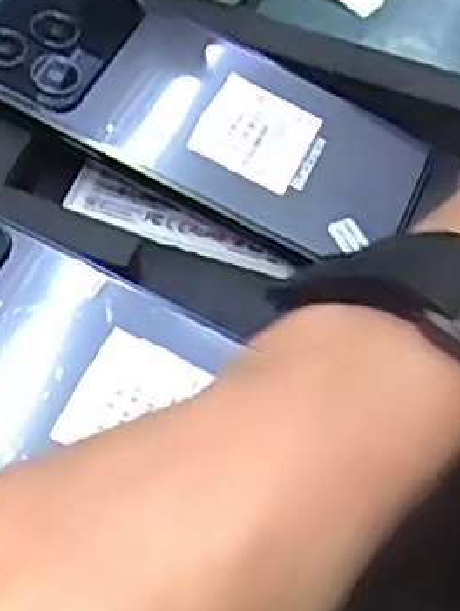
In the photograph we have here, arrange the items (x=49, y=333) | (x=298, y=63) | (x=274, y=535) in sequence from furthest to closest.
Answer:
(x=298, y=63) → (x=49, y=333) → (x=274, y=535)

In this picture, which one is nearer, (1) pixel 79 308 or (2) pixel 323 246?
(1) pixel 79 308

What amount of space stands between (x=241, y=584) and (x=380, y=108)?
0.229 m

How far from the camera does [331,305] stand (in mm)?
208

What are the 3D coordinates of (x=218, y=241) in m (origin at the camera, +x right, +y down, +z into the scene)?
(-0.004, -0.021, 0.330)

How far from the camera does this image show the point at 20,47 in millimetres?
327

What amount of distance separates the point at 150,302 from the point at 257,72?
0.362 feet

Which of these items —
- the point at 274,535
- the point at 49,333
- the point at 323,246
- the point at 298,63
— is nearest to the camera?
the point at 274,535

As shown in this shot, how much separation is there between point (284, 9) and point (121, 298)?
211mm

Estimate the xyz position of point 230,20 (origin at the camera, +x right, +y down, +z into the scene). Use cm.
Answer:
(0.0, -10.5, 36.8)

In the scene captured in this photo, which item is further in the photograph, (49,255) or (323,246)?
(323,246)

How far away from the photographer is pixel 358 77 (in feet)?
1.178

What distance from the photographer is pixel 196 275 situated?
1.077 feet

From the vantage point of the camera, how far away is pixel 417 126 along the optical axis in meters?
0.357

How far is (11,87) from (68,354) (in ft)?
0.327

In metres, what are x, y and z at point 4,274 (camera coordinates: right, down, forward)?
(-0.066, -0.009, 0.282)

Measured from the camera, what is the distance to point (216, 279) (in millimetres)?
328

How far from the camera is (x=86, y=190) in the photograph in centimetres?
34.1

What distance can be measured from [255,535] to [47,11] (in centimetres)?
22.7

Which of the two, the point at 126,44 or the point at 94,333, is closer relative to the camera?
the point at 94,333

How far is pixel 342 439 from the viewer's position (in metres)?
0.182

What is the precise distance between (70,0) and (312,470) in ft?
0.757

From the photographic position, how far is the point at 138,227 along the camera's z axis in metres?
0.335
